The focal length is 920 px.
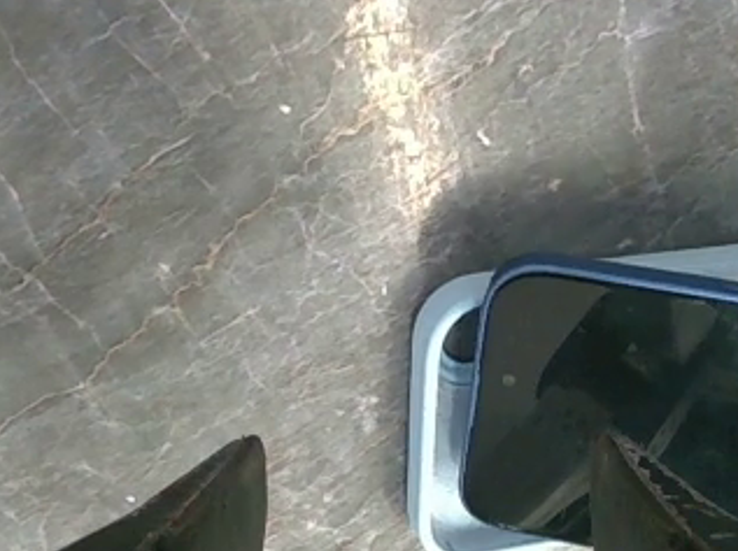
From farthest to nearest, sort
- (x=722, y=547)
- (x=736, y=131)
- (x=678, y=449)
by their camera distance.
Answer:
(x=736, y=131)
(x=678, y=449)
(x=722, y=547)

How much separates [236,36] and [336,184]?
0.04 m

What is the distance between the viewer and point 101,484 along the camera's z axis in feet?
0.65

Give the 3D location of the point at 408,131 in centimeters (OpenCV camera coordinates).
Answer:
(0.8, -2.9, 18.9)

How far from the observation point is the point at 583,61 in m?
0.19

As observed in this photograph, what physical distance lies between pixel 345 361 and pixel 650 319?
0.07 m

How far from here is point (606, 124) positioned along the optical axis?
0.20m

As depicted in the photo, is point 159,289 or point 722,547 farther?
point 159,289

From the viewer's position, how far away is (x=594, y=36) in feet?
0.63

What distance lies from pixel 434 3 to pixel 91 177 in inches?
2.85

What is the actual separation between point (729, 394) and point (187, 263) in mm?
112

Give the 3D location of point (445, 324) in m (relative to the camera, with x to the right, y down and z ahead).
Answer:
(0.017, 0.011, 0.201)

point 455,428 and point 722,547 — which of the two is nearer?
point 722,547

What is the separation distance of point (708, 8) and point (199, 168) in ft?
0.37

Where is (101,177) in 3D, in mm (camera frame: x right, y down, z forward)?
(-49, -18, 175)

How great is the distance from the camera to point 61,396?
18.9cm

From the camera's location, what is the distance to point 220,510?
117 mm

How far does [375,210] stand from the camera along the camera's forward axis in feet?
0.63

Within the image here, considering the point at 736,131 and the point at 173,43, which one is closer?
the point at 173,43

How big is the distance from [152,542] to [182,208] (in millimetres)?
94

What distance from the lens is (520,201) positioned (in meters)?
0.20

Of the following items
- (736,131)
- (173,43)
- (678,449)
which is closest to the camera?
(173,43)

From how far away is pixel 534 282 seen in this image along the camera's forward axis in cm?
18.1
